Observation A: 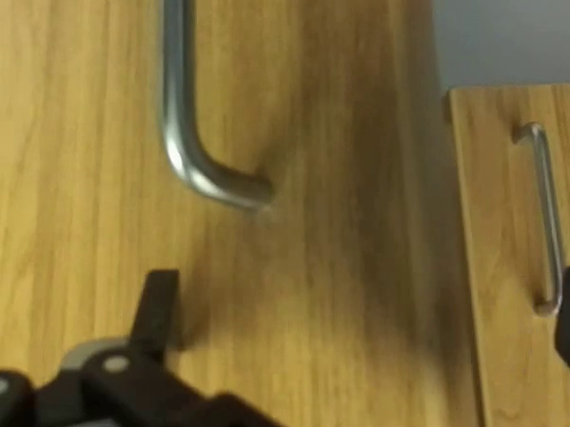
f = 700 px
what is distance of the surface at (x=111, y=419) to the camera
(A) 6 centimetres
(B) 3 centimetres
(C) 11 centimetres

C

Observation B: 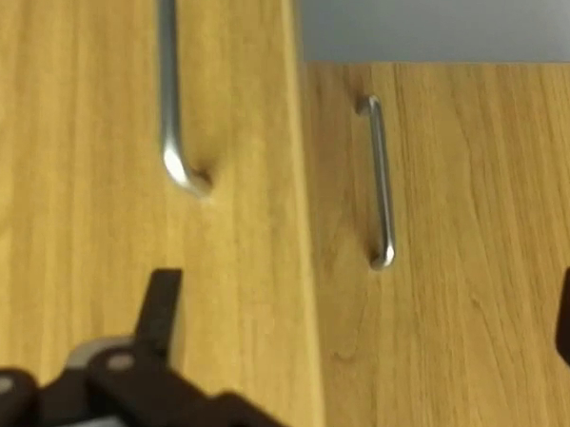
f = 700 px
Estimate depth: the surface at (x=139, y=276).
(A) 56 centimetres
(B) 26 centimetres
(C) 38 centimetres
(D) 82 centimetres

B

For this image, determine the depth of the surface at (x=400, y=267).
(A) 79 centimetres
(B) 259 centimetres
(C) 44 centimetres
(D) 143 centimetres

C

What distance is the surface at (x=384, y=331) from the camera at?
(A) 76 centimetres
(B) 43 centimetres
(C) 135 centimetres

B

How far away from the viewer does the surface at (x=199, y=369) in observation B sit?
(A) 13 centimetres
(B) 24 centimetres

B

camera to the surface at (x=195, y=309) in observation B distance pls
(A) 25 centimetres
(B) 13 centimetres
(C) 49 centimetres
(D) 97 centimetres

A

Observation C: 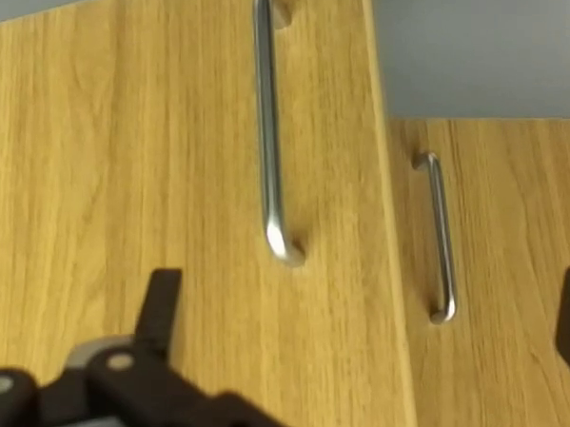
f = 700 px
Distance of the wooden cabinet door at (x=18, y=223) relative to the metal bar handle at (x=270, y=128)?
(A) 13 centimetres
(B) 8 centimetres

A

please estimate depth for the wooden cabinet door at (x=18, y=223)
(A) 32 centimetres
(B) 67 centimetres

A

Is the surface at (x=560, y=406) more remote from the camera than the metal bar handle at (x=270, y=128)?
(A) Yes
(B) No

A

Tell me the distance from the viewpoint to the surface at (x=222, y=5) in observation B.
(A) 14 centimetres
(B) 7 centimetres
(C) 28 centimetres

C

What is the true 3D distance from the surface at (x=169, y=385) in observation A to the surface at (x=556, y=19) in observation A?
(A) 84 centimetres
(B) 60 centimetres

A

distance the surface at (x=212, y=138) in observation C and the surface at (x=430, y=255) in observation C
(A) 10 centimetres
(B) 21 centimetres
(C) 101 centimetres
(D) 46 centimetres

B

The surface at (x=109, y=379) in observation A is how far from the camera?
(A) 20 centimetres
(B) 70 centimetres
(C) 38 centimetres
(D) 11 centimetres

D

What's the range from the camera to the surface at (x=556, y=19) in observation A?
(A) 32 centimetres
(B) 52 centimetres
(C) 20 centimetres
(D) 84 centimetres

D

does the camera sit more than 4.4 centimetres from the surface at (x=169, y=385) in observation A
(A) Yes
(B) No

A

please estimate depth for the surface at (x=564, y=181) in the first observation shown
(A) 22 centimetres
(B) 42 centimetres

B

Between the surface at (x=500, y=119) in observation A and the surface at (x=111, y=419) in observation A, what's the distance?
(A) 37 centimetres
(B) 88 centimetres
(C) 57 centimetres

A

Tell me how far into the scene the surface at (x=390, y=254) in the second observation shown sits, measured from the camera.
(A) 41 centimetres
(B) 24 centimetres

A

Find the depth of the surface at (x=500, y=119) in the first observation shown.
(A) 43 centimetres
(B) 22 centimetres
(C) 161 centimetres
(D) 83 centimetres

A

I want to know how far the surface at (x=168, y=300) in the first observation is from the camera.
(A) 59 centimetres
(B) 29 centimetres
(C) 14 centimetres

C

